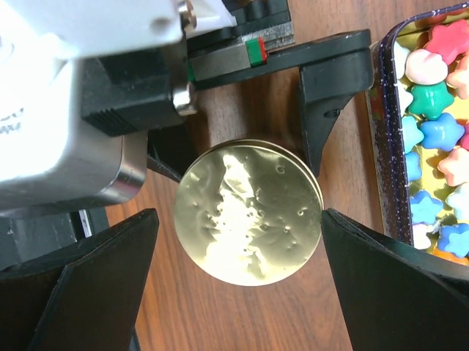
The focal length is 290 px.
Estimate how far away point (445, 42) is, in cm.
16.1
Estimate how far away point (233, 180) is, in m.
0.15
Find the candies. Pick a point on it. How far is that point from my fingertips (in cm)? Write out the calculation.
Where the fingertips would meet: pixel (237, 214), depth: about 14.9 cm
Candies: pixel (433, 139), depth: about 17.7 cm
Ahead = object depth - fingertip depth = 17.7 - 14.9 = 2.8 cm
Right of the fingertips: about 12.1 cm
Down from the fingertips: about -4.3 cm
Total distance = sqrt(ahead^2 + right^2 + down^2) = sqrt(2.8^2 + 12.1^2 + (-4.3)^2) = 13.1 cm
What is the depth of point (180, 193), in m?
0.16
